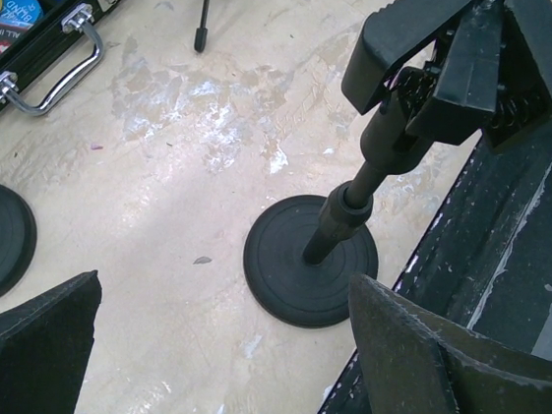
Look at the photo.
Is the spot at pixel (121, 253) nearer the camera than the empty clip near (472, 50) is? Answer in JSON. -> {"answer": false}
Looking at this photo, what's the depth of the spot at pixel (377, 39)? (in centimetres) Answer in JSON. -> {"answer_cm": 9.6}
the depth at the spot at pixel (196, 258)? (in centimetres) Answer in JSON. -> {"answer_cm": 34.8}
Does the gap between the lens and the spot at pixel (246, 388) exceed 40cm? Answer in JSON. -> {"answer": false}
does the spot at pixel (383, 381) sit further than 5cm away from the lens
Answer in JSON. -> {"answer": true}
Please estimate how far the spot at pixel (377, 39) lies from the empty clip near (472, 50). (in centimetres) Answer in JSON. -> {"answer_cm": 2.2}
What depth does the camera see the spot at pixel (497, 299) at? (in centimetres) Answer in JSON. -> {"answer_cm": 35.0}
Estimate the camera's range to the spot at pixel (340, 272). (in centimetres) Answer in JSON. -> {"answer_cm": 34.0}
